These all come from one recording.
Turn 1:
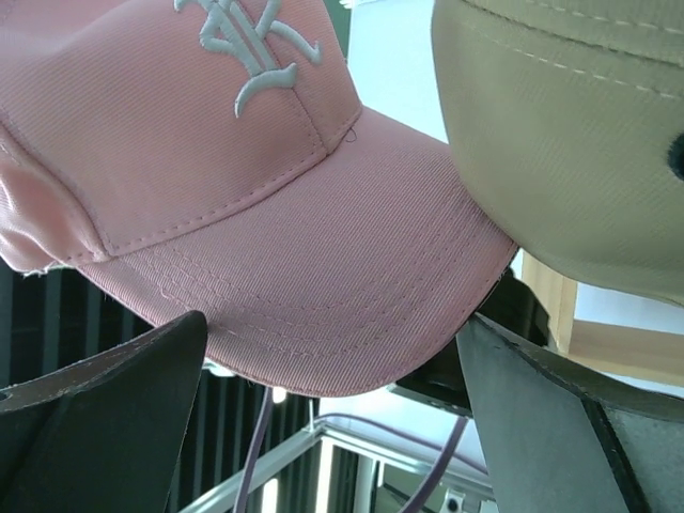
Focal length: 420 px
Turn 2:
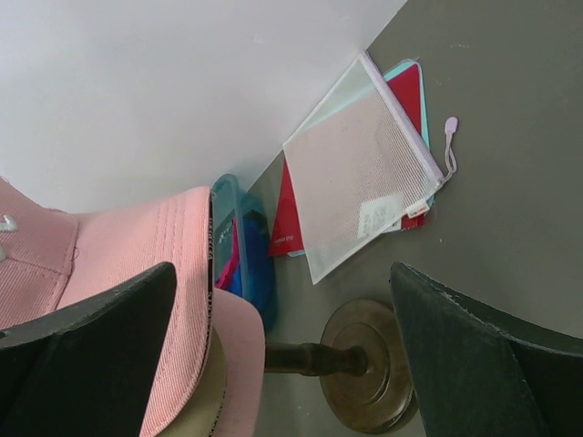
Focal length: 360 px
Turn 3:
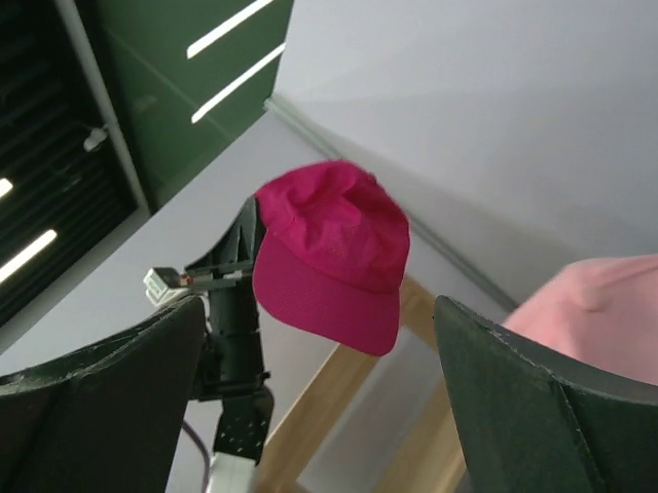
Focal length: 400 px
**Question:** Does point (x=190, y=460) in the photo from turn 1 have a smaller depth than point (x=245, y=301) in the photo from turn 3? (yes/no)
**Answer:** no

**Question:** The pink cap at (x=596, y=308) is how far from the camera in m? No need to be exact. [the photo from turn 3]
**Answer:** 0.21m

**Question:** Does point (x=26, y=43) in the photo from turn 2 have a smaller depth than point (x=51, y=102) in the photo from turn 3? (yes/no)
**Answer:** yes

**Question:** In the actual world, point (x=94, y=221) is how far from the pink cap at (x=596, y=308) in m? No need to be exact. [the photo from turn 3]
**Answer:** 3.15m

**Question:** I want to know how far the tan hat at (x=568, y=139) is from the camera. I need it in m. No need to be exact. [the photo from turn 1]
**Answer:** 0.09m

